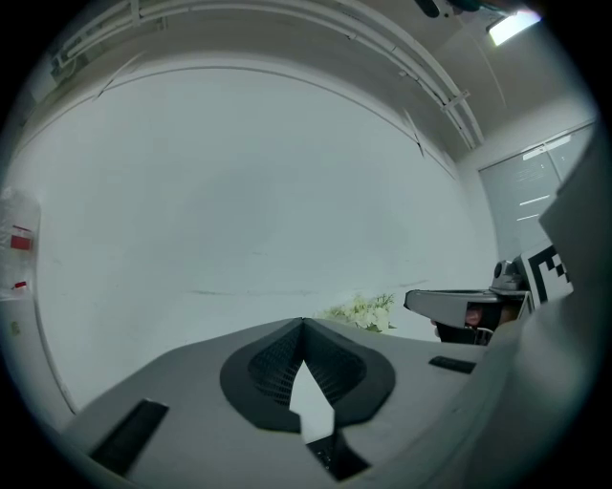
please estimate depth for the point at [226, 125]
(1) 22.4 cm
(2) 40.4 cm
(2) 40.4 cm
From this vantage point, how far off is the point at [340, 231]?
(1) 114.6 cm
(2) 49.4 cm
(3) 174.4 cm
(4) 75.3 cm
(2) 49.4 cm
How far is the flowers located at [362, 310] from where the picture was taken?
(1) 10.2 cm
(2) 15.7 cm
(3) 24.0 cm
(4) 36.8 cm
(4) 36.8 cm
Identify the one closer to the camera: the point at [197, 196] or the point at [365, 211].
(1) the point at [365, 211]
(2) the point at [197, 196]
(2) the point at [197, 196]
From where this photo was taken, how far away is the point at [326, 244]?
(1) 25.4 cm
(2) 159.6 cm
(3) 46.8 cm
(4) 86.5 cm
(3) 46.8 cm
